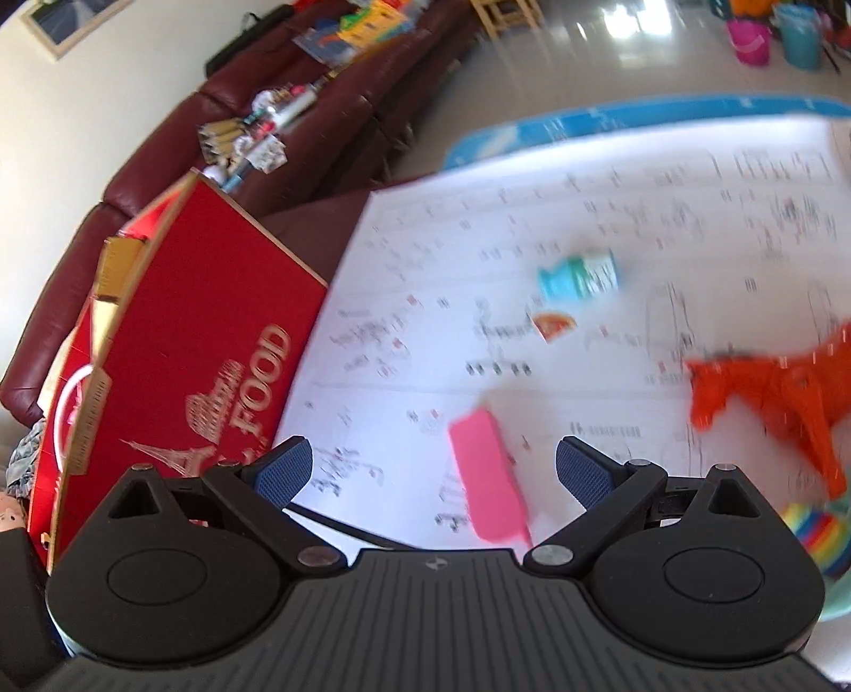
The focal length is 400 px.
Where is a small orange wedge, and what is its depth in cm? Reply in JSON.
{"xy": [552, 325], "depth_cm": 30.0}
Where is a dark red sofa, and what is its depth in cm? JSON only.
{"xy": [298, 139], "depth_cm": 116.9}
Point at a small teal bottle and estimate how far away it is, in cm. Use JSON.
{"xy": [583, 276], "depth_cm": 27.4}
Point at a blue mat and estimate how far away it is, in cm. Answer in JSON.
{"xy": [611, 122], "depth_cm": 38.5}
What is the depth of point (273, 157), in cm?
112.4
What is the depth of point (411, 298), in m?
0.395
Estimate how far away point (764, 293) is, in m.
0.217
